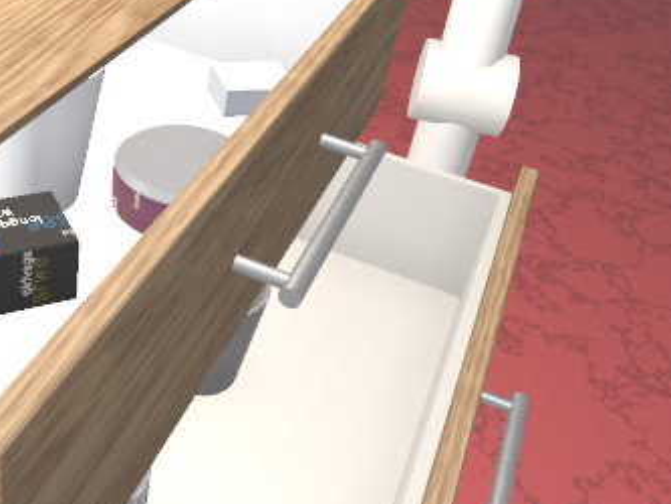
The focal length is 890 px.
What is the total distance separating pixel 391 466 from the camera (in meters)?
0.595

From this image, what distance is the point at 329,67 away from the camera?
0.455 meters

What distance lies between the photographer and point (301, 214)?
1.732 ft

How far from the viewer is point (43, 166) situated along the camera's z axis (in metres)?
0.471

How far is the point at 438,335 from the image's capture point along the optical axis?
0.707 metres

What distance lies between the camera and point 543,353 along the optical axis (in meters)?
0.947

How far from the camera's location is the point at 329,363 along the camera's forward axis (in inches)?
25.83
